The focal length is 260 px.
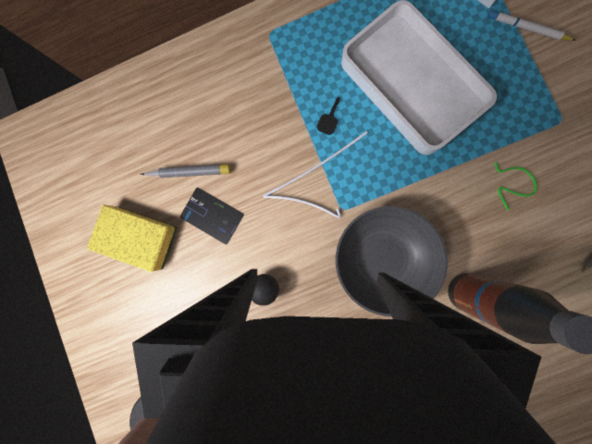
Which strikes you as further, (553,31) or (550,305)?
(553,31)

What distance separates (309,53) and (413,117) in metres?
0.18

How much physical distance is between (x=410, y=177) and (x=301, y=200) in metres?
0.16

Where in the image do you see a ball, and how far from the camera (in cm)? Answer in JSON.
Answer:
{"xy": [265, 289], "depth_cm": 33.6}

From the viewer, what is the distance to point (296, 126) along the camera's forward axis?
38.8 centimetres

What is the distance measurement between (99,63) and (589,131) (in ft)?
3.45

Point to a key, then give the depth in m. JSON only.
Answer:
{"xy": [328, 120], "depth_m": 0.379}

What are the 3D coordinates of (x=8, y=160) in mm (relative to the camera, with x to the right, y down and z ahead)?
(-465, -100, 418)

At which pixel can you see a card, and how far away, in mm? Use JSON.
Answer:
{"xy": [212, 215], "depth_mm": 389}

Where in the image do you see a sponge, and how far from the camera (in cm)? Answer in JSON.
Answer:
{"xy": [132, 238], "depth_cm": 36.6}

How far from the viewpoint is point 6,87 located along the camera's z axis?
1.31 metres

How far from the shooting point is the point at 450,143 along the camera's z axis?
0.37 meters

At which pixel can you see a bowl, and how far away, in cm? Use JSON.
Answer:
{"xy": [390, 252], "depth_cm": 36.4}

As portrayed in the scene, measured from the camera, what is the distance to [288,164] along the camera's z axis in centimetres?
38.6

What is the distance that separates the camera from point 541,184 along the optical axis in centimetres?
35.9

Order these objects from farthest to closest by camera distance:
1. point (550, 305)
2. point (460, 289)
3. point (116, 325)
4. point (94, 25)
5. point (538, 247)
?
point (94, 25), point (116, 325), point (538, 247), point (460, 289), point (550, 305)

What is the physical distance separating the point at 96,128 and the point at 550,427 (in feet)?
2.56

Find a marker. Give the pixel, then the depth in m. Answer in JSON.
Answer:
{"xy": [191, 171], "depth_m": 0.381}

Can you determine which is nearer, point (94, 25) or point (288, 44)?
point (288, 44)

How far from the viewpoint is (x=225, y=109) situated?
39.8 cm

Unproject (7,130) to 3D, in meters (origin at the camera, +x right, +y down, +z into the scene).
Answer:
(-0.470, -0.149, 0.421)

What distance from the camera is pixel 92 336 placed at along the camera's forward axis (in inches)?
15.42

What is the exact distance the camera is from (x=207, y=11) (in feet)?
2.25
